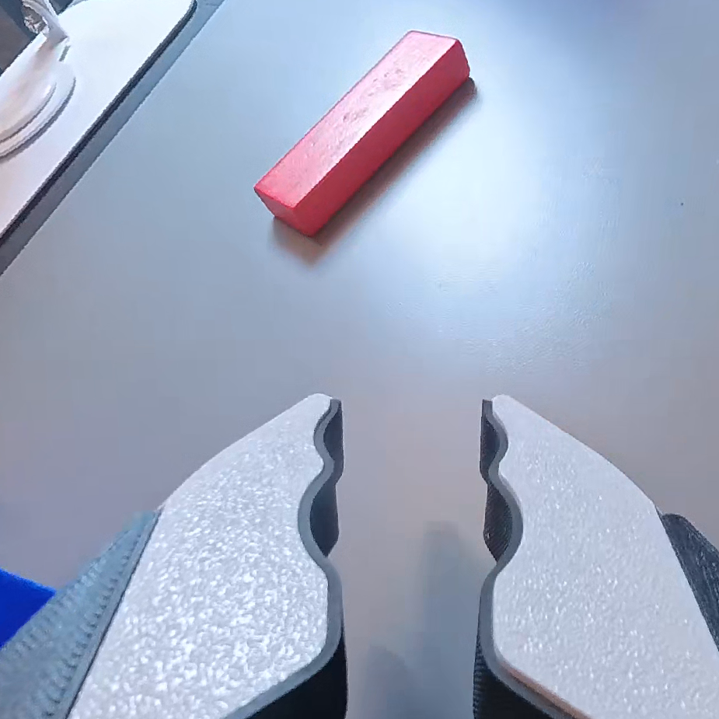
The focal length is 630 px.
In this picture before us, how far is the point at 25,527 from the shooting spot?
22.9cm

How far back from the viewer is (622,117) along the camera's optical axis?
0.21 meters

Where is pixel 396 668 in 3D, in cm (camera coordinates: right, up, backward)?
(1.0, -7.5, -14.0)

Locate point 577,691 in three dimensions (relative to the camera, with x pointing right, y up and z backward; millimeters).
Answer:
(24, -37, -62)

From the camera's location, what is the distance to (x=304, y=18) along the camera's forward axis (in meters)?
0.35

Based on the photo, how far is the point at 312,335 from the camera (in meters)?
0.22

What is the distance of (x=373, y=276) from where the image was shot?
222 millimetres

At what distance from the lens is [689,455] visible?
5.42 inches

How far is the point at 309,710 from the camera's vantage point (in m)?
0.07

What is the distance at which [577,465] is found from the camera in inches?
3.93

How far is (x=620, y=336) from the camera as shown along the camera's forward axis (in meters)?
0.16
